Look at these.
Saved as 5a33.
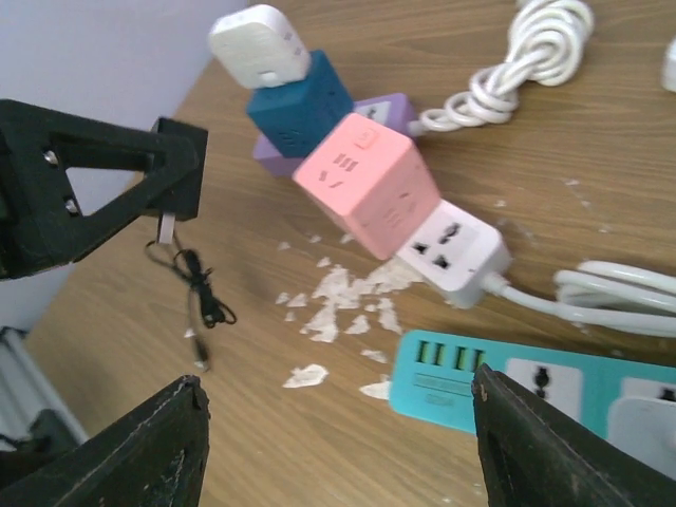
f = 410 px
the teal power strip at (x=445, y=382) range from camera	222 mm
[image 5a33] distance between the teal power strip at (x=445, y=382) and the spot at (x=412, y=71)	299 mm
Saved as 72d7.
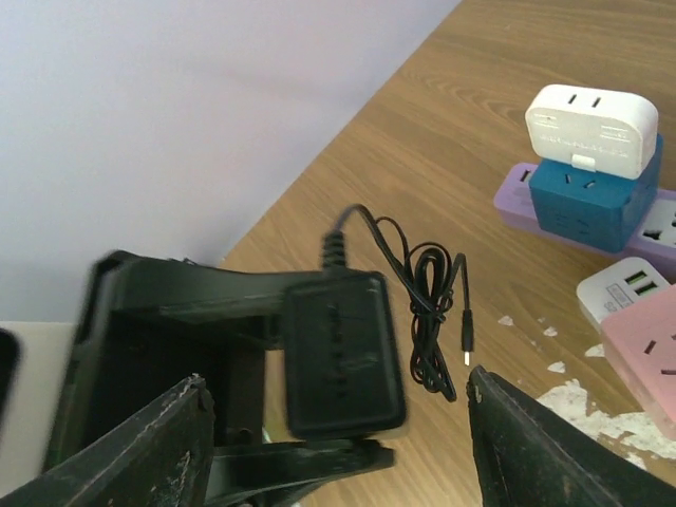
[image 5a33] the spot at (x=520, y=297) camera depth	239 mm
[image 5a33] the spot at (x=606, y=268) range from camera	205 mm
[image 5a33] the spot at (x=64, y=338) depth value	492 mm
